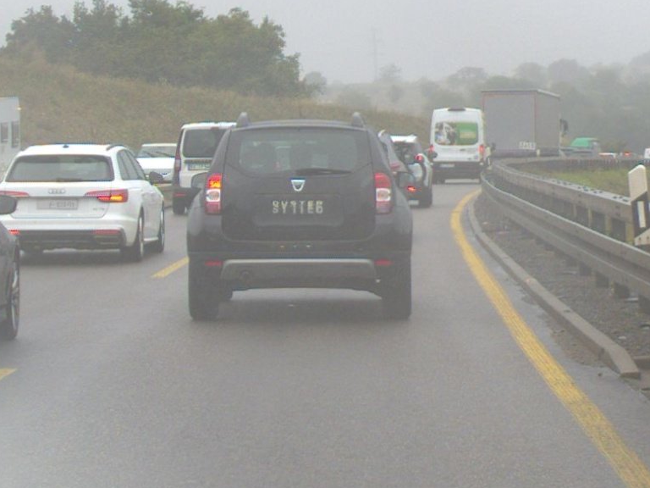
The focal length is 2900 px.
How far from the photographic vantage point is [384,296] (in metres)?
22.9

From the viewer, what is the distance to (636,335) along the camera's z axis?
67.8ft

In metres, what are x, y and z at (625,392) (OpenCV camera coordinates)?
(1.84, 0.90, 17.87)

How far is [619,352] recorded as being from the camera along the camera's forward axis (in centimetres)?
1987

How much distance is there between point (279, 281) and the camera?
22473mm

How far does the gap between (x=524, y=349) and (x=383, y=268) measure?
2.31 metres

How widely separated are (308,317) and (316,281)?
0.28 m

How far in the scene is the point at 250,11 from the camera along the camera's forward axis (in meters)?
22.4

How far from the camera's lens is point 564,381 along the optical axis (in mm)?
18104

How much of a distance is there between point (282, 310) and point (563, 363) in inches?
138

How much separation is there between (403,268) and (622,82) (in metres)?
2.84

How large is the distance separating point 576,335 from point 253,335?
248 centimetres

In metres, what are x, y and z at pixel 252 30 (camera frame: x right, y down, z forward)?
(-0.56, -1.63, 22.33)

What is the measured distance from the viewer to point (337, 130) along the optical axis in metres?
22.5

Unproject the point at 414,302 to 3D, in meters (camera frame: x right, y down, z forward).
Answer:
(0.69, 0.45, 22.44)

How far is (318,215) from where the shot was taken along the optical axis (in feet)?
73.0

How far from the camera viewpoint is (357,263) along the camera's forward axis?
22.4 meters
